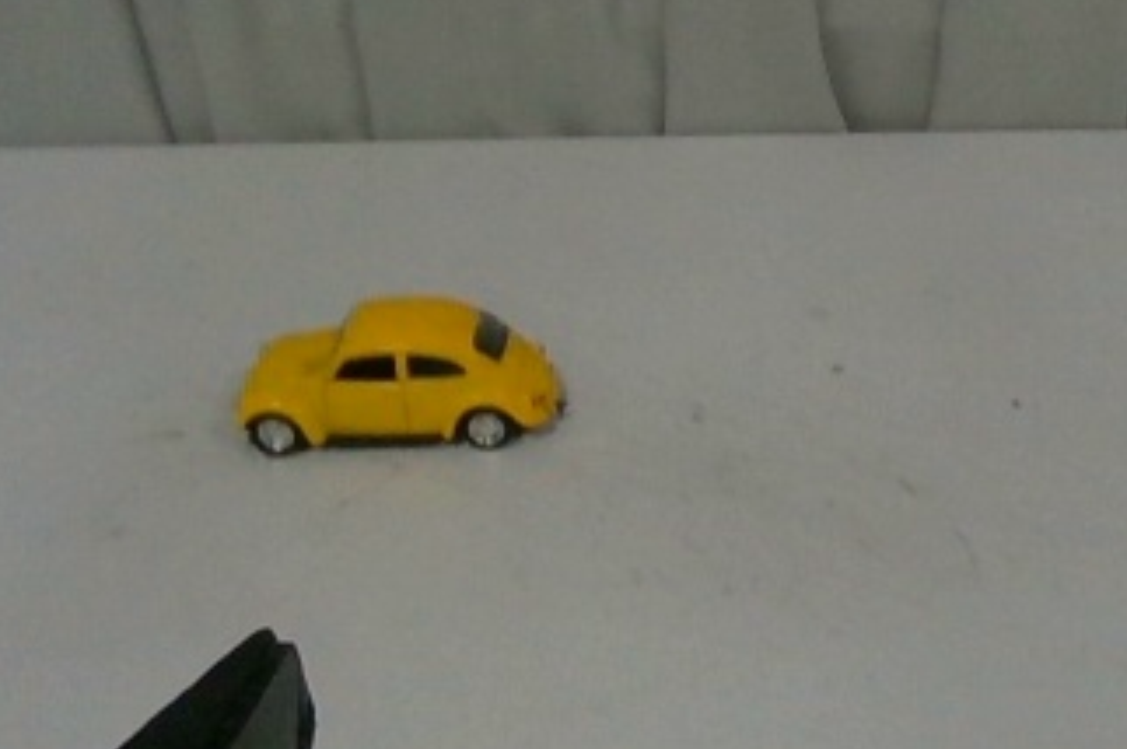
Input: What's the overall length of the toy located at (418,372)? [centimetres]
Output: 10.8 cm
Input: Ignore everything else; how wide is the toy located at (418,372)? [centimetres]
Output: 5.2 cm
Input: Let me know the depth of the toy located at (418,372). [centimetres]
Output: 48.9 cm
